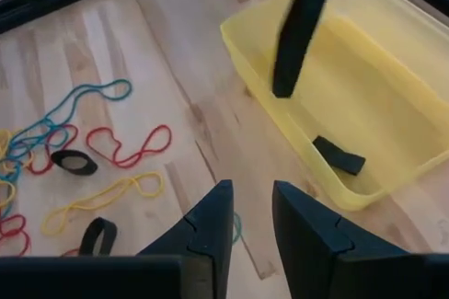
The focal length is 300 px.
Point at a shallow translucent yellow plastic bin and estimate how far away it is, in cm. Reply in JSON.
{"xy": [403, 94], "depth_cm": 33.6}
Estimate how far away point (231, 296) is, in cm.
26.5
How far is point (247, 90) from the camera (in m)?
0.378
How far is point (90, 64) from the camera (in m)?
0.455
